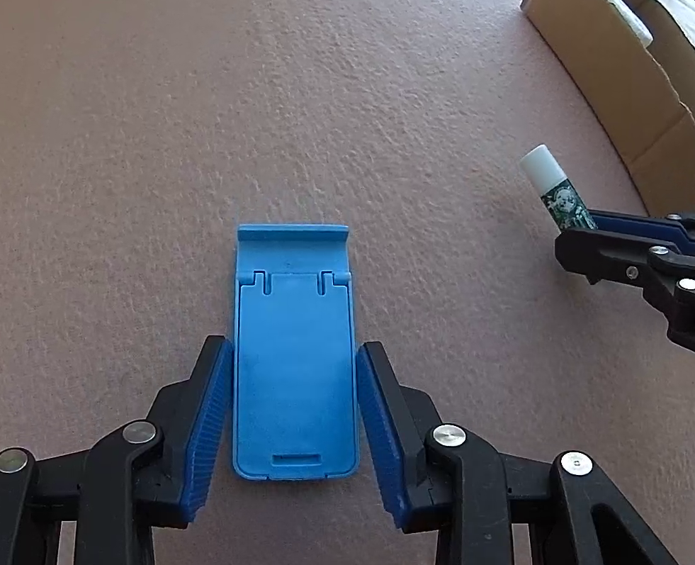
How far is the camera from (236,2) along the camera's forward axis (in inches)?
7.20

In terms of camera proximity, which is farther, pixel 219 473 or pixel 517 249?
pixel 517 249

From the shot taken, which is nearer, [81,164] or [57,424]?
[57,424]

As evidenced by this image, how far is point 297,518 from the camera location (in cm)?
12.0

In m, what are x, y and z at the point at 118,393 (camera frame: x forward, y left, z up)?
(0.115, 0.067, -0.035)

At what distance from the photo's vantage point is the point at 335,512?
12.4cm

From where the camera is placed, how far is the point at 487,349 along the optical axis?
159mm

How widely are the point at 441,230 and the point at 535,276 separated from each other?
50 mm

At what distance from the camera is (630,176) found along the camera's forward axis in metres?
0.236

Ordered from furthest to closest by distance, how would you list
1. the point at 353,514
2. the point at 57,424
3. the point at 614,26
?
1. the point at 614,26
2. the point at 353,514
3. the point at 57,424

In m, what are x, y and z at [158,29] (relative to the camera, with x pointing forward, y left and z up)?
(0.163, 0.086, 0.116)

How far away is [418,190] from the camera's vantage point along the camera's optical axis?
17.3 cm

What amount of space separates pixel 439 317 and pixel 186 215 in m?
0.097

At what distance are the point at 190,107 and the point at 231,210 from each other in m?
0.050

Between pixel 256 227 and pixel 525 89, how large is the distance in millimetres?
193

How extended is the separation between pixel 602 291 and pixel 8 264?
253 millimetres

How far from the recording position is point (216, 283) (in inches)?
5.34

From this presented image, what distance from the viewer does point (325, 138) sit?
168mm

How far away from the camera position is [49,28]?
14.5 centimetres

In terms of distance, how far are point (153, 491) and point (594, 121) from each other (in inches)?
11.97

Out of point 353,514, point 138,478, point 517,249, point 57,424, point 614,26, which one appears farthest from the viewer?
point 614,26

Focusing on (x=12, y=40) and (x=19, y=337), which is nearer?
(x=19, y=337)

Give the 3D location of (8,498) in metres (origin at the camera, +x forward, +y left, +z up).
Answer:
(0.051, 0.056, -0.040)
